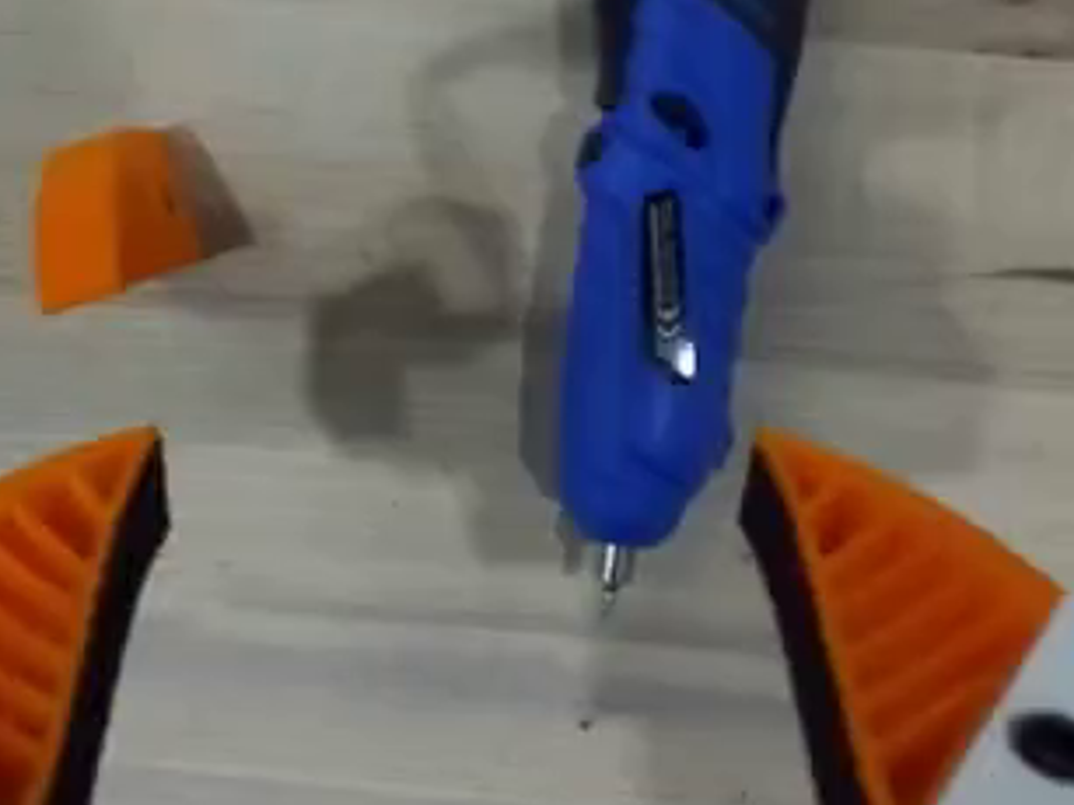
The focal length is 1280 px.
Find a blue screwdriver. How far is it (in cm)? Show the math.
Location: (704, 1)
Opposite edges: (579, 174), (781, 196)
Size in pixels = √((781 - 579)² + (196 - 174)²) = 203 px
Actual size ≈ 5.3 cm
Depth = focal length × actual size / size in pixels = 1280 × 5.3 / 203 = 33.4 cm
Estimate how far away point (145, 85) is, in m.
0.369
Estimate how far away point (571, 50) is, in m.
0.362
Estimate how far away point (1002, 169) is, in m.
0.363
